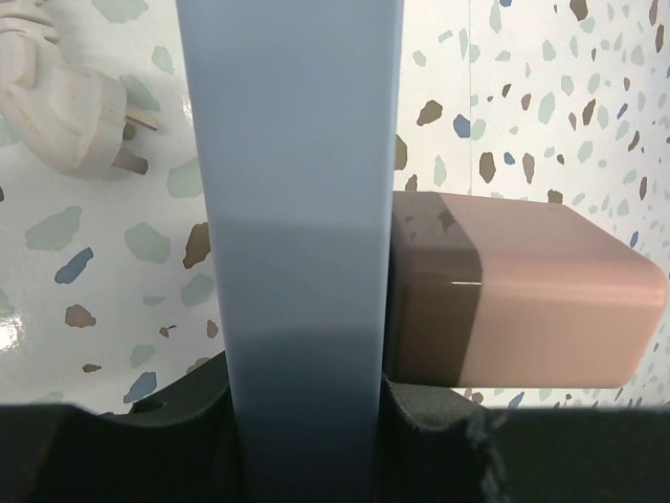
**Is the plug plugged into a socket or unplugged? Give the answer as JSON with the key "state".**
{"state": "unplugged"}

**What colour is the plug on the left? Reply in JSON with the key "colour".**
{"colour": "white"}

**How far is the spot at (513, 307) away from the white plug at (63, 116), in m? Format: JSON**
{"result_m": 0.129}

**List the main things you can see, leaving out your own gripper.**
a white plug, a long light blue-grey block, a pink box, a speckled surface

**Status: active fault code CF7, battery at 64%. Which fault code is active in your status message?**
CF7

